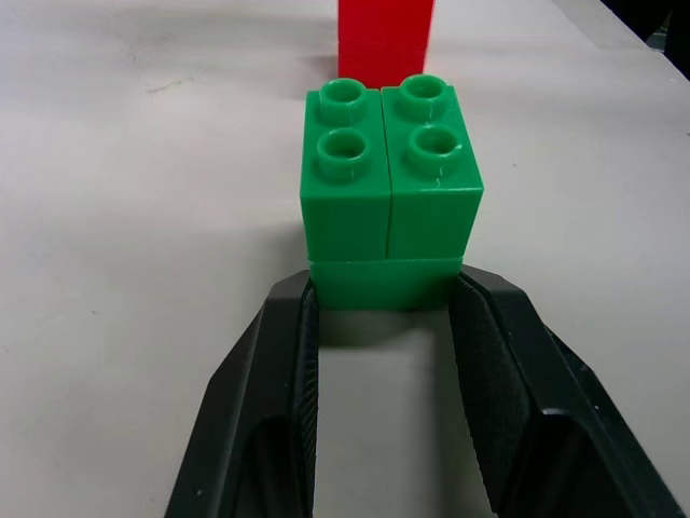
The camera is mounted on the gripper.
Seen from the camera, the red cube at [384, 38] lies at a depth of 135 millimetres.
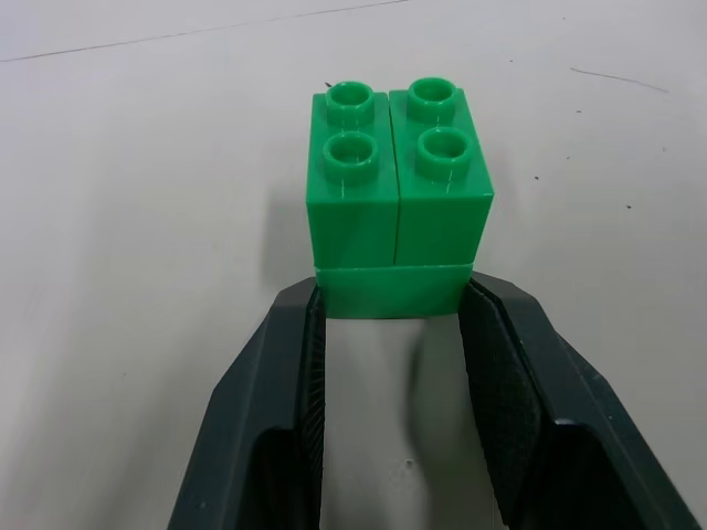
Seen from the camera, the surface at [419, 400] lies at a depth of 89 millimetres.
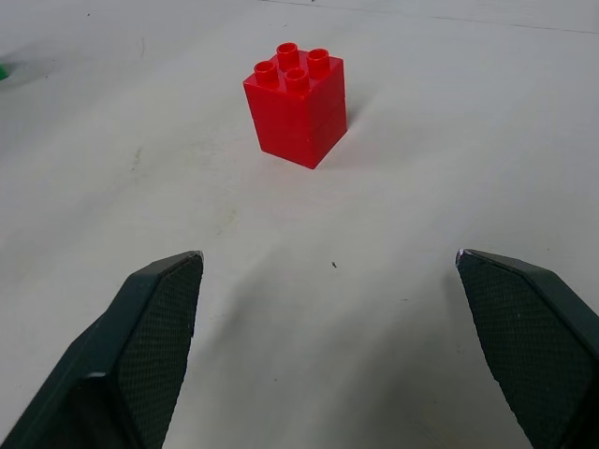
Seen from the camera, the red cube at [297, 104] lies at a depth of 148 millimetres.
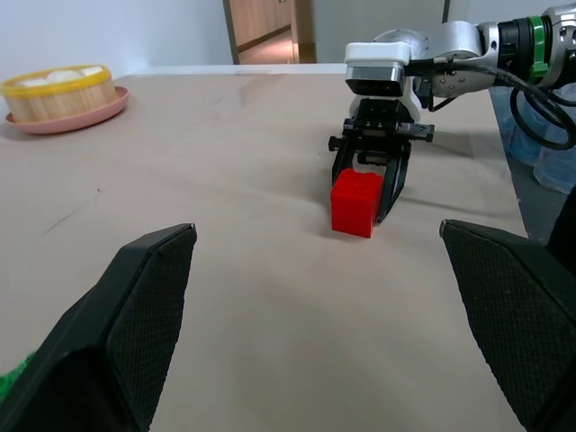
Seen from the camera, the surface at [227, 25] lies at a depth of 1218 millimetres.
